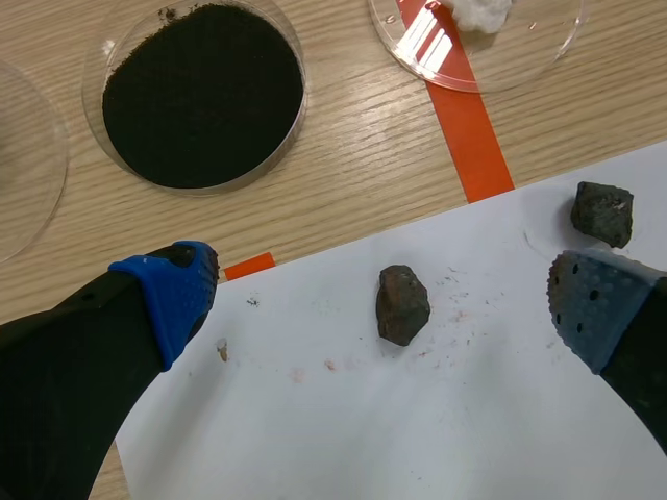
1. Report the depth value at the white paper located at [344, 427].
a: 12 inches
b: 6 inches
b
2. What is the true 3D distance from the dark rock located at [601, 211] to the little brown rock located at [403, 304]?
a: 3 inches
b: 2 inches
a
3. Guess how far the dark rock located at [601, 211] is from the lens. (in inches)
6 inches
4. Measure the white paper located at [344, 427] to the surface at [151, 175], straight line.
a: 10 inches
b: 19 inches
c: 5 inches
d: 2 inches
c
5. What is the distance between the camera and the little brown rock located at [403, 304]?
a: 1 inch
b: 3 inches
c: 5 inches
c
6. How far apart are the surface at [395, 336] and the surface at [613, 372] in real space, point to point?
a: 3 inches
b: 5 inches
a
